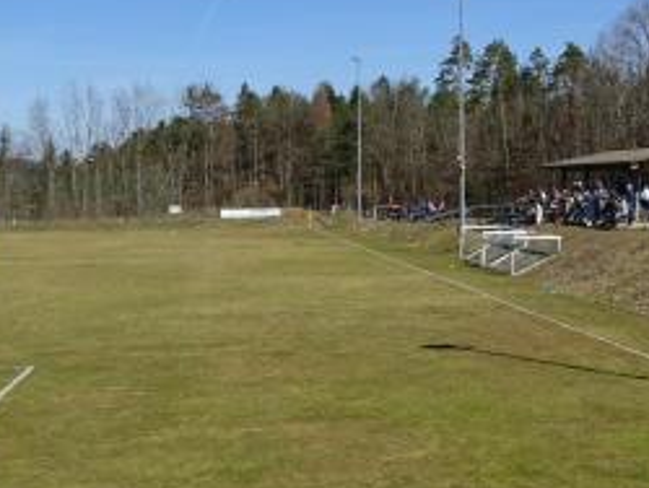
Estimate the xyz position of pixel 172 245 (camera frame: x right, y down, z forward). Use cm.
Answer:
(-884, 5, 6841)

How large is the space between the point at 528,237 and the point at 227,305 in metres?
15.5

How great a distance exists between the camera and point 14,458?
1321 cm

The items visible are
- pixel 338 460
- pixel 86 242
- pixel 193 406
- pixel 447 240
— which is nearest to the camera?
pixel 338 460

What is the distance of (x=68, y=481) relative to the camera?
474 inches

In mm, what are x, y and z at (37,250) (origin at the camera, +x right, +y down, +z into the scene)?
(-15249, 314, 63337)

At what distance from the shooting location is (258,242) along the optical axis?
69.3 m

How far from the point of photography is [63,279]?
4046cm

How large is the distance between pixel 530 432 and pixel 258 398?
175 inches

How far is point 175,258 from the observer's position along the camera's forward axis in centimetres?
5289

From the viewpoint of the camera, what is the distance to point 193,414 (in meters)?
15.3

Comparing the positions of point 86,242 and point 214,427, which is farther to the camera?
point 86,242

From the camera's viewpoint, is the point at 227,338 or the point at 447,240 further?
the point at 447,240

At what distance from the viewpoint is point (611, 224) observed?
44511 millimetres

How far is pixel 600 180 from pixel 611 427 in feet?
183

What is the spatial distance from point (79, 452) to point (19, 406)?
337 centimetres

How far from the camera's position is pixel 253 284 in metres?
36.4

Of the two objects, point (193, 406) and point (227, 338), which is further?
point (227, 338)

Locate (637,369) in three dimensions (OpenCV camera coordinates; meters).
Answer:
(5.21, 2.12, 18.08)

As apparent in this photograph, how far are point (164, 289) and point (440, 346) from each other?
15.5 meters

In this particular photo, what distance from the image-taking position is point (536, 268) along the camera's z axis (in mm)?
39214

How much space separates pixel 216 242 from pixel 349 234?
11599mm

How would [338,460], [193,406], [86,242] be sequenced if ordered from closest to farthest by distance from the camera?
[338,460], [193,406], [86,242]
